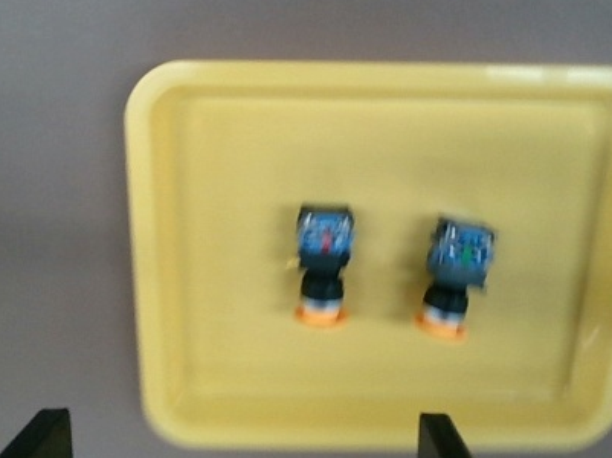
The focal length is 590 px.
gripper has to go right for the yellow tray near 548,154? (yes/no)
Yes.
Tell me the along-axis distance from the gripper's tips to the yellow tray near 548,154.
22.9 cm.
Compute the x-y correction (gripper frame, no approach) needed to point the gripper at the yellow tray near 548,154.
Right by 18.3 cm / up by 7.1 cm.
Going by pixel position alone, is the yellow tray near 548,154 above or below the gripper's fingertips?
Above.
